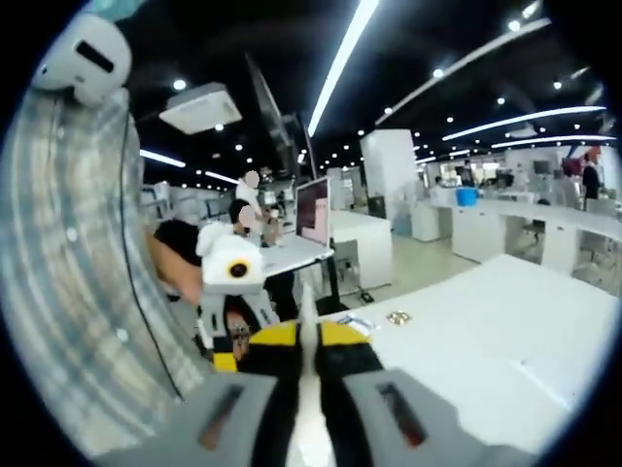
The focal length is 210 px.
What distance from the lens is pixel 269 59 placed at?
1.729 m

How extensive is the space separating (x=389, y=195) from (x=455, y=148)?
10.096 feet

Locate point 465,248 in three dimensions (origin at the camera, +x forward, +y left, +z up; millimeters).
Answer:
(2221, -2130, -230)

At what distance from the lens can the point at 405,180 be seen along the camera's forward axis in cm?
420.6

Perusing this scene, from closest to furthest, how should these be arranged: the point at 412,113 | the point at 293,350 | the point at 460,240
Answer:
1. the point at 293,350
2. the point at 460,240
3. the point at 412,113

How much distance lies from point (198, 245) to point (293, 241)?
2.102ft

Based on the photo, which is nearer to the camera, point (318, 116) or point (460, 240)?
point (460, 240)

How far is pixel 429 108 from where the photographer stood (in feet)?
10.205

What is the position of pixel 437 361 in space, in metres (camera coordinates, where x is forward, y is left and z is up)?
(0.310, -0.275, -0.281)

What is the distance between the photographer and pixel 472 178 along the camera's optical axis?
3565mm

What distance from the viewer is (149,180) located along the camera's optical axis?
4.097m

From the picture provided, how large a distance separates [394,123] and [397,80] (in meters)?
1.754

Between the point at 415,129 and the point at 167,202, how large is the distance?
6.920 metres

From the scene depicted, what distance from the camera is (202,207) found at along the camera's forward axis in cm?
533.9

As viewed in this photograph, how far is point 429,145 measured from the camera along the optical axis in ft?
15.672

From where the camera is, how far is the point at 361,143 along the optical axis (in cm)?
485.5

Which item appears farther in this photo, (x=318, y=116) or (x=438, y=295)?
(x=318, y=116)

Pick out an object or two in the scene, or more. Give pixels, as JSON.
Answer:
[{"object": "tube", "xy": [307, 389]}]
